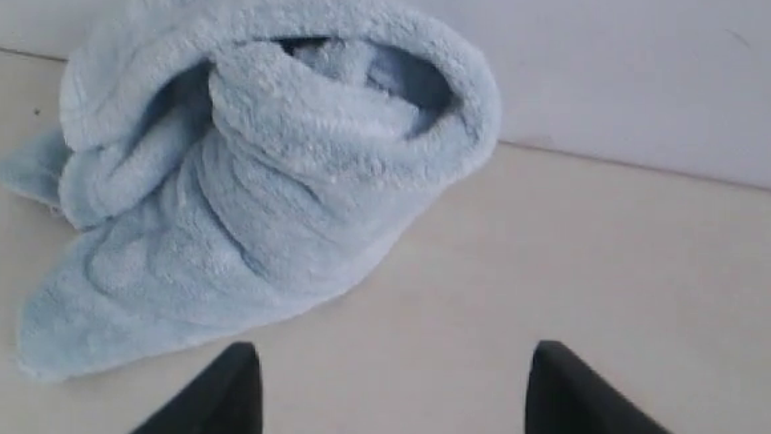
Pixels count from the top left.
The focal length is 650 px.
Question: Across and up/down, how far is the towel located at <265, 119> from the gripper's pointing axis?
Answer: 4.5cm left; 2.2cm up.

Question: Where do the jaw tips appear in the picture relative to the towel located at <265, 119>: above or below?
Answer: Below.

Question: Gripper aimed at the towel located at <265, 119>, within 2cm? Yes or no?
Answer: no

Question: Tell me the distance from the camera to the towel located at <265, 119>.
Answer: 23.1cm.

